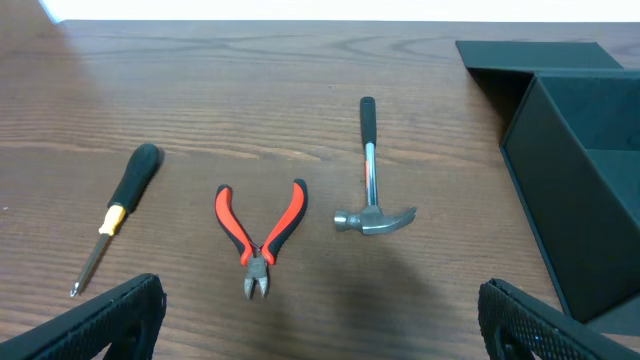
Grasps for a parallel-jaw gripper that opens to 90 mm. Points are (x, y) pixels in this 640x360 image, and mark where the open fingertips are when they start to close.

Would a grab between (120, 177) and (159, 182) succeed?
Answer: Yes

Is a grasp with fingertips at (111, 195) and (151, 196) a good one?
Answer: Yes

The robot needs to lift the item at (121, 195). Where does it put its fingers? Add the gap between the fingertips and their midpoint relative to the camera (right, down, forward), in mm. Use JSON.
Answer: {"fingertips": [[103, 197], [161, 193]], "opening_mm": 52, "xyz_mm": [-171, 14, 290]}

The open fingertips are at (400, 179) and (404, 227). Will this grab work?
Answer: No

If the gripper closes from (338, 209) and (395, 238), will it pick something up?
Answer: No

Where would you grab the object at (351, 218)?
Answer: [[372, 202], [376, 247]]

